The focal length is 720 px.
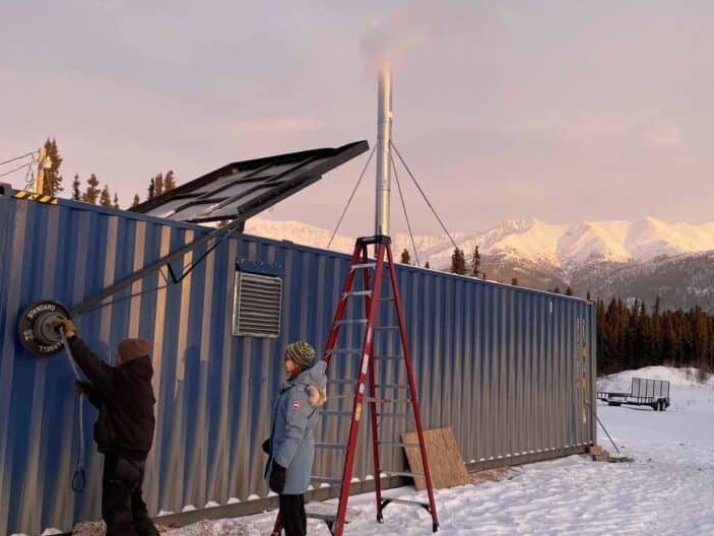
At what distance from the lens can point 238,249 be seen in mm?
7148

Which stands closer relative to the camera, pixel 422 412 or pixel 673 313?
pixel 422 412

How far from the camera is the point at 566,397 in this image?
12.1 metres

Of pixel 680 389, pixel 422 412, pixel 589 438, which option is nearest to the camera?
pixel 422 412

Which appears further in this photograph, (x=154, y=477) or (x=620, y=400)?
(x=620, y=400)

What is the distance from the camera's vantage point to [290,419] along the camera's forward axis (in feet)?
17.2

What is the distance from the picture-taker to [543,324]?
38.0 feet

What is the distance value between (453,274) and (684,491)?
13.4 ft

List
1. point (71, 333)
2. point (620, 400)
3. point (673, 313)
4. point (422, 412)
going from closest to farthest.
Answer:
point (71, 333), point (422, 412), point (620, 400), point (673, 313)

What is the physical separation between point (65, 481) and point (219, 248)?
8.18ft

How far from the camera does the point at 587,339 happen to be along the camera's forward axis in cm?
1279

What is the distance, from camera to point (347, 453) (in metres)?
6.08

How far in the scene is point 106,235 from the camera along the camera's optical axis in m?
6.07

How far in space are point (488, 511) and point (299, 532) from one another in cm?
329

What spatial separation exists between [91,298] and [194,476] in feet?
6.57

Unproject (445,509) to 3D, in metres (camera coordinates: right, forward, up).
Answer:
(0.97, 7.85, -2.64)

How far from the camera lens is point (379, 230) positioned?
24.1 feet

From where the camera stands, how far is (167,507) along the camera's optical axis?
252 inches

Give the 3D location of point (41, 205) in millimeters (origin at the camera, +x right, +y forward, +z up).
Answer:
(-2452, 5642, 484)

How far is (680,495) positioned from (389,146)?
573 centimetres

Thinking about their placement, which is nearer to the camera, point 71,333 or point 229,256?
point 71,333

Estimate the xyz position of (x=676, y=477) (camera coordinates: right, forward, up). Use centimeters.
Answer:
(464, 1035, -304)

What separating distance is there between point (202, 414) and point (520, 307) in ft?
19.3
